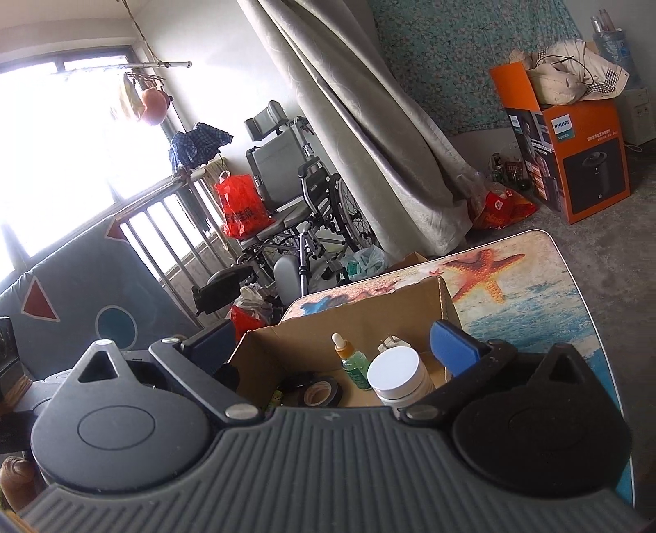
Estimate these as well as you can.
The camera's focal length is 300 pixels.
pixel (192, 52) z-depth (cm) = 175.2
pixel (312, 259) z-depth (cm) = 136.8
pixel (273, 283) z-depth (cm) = 172.4
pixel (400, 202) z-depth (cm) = 136.4
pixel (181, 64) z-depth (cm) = 163.1
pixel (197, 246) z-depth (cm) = 185.3
